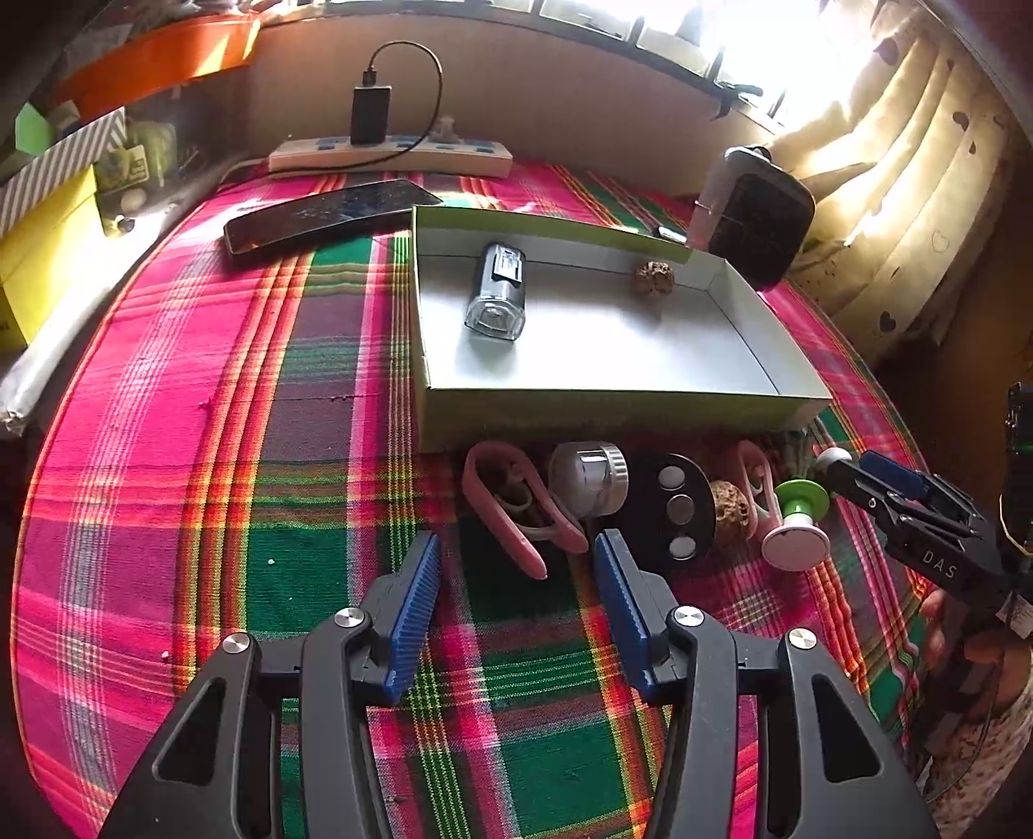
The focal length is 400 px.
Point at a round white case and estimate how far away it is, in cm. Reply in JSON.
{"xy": [591, 478], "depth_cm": 12.7}
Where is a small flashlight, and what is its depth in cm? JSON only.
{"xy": [496, 301], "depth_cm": 17.4}
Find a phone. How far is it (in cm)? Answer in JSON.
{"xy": [330, 217], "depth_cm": 21.8}
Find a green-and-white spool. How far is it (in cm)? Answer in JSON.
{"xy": [798, 517], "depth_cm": 14.4}
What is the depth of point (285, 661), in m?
0.063
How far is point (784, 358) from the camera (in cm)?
22.5
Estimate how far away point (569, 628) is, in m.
0.121
